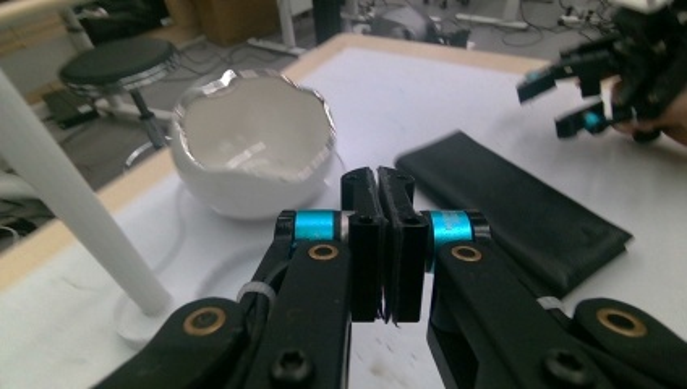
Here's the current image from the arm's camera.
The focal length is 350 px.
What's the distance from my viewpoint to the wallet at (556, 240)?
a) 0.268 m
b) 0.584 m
a) 0.268 m
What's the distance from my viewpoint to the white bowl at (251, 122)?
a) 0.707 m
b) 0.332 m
b) 0.332 m
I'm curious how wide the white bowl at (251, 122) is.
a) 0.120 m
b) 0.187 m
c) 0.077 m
a) 0.120 m
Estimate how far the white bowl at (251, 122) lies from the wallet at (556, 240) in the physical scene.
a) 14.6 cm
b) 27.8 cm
b) 27.8 cm
